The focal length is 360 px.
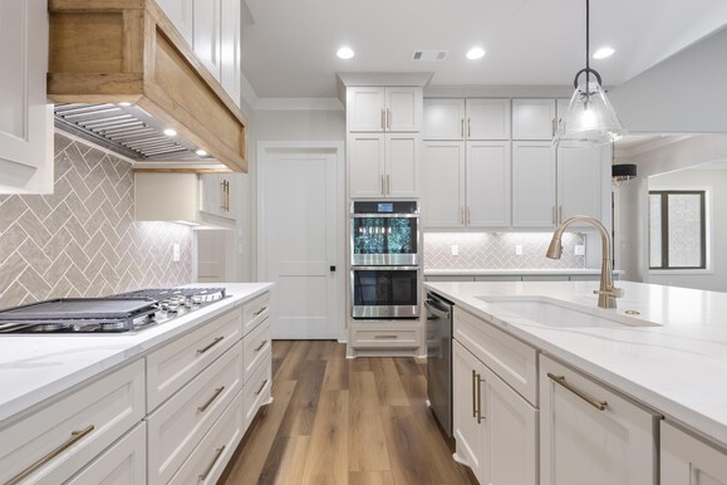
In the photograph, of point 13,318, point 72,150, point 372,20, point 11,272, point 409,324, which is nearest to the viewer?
point 13,318

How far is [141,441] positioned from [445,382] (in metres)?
1.59

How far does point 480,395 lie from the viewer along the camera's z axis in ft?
5.16

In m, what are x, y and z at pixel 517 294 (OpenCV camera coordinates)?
(0.79, 0.27, 1.87)

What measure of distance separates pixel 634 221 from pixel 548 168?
146 inches

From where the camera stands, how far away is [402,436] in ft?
7.09

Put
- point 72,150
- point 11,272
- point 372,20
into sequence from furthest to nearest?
point 372,20 > point 72,150 > point 11,272

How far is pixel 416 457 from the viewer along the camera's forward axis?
195cm

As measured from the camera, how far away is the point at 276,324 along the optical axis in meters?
4.27

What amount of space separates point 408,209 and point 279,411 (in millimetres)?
2259

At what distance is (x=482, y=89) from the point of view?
13.4 ft

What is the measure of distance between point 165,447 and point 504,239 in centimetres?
399

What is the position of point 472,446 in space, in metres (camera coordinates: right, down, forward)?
(0.51, 0.96, 1.69)

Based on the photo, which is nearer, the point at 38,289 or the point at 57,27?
the point at 57,27

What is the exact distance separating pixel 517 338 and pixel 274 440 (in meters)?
1.62

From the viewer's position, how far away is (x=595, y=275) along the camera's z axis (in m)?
3.93

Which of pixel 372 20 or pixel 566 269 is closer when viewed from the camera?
pixel 372 20

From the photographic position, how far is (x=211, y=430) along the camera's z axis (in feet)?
4.94

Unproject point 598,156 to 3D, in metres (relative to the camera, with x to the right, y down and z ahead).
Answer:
(2.64, -0.97, 4.15)

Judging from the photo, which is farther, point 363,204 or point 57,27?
point 363,204

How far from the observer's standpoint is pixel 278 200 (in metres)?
4.31

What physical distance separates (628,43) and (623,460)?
3937 mm

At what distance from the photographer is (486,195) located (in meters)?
4.09
